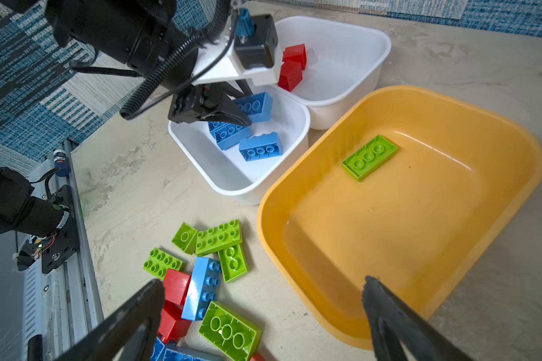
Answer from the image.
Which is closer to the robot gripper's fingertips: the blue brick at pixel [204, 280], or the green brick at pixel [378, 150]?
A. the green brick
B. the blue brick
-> B.
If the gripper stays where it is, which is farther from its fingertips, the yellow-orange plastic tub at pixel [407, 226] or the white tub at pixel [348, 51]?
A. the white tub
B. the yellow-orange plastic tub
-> A.
